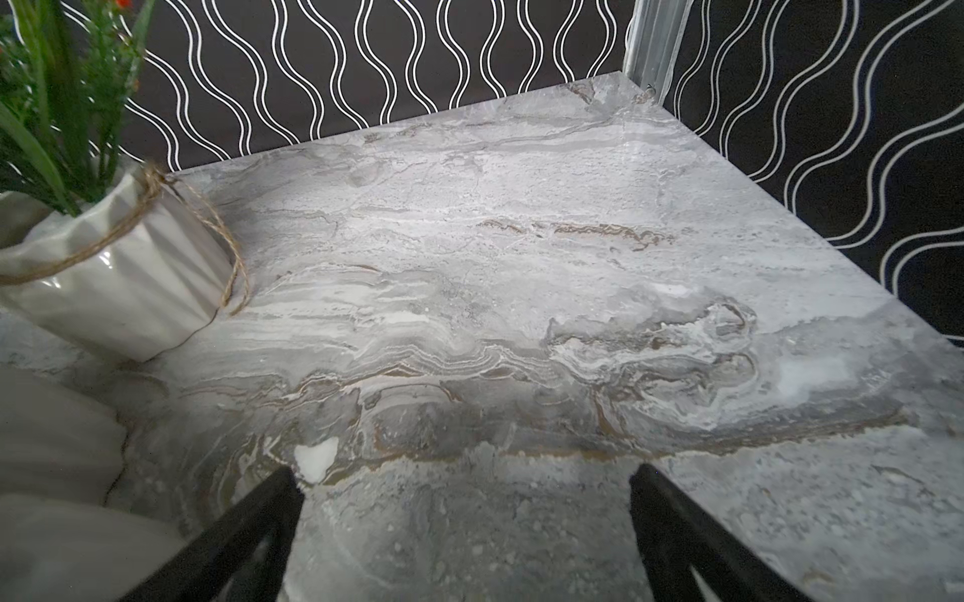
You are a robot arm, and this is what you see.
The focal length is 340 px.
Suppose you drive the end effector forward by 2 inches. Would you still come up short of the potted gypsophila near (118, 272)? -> yep
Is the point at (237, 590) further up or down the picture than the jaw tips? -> down
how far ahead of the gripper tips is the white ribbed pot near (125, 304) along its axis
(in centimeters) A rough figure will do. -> approximately 9 centimeters
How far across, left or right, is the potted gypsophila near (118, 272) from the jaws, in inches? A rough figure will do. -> 7 inches left
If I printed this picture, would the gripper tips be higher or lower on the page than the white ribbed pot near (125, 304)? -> lower
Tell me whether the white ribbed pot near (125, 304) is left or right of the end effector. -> left
